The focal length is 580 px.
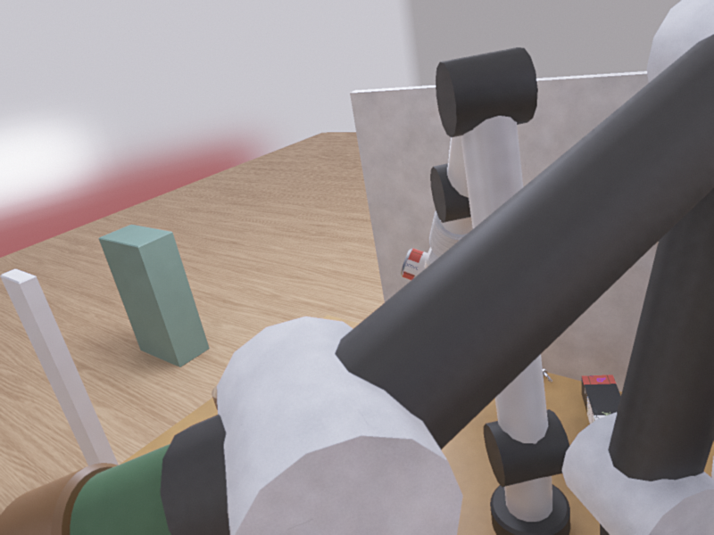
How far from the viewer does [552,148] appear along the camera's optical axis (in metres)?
1.059

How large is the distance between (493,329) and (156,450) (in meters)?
0.189

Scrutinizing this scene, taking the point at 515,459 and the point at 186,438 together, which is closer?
the point at 186,438

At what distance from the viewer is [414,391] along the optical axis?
264 mm

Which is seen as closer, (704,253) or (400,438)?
(400,438)

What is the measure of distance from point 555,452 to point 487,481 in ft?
0.618

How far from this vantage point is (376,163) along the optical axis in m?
1.337

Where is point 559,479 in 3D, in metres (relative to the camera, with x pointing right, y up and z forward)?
(0.277, -0.291, 0.789)

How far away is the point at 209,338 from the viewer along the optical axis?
2670 millimetres

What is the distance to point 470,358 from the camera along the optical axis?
0.272 meters

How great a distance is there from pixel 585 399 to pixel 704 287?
0.521 meters

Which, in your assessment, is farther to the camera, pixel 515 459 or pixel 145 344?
pixel 145 344

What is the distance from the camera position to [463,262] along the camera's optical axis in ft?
0.973

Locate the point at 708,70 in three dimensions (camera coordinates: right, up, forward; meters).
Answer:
(0.210, 0.118, 0.345)

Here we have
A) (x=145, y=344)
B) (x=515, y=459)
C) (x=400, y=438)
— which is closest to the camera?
(x=400, y=438)

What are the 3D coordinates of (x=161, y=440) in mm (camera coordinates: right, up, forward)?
(-343, -304, 1011)

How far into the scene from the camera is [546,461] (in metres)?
0.647

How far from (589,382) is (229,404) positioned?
0.758 meters

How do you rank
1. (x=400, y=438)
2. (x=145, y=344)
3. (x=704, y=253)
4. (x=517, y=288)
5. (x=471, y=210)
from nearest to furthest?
(x=400, y=438), (x=517, y=288), (x=704, y=253), (x=471, y=210), (x=145, y=344)

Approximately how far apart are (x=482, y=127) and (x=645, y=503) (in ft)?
1.179

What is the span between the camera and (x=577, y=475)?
54.4 cm

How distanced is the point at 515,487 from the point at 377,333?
49.3 cm

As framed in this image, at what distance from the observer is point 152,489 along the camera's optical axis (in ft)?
0.926
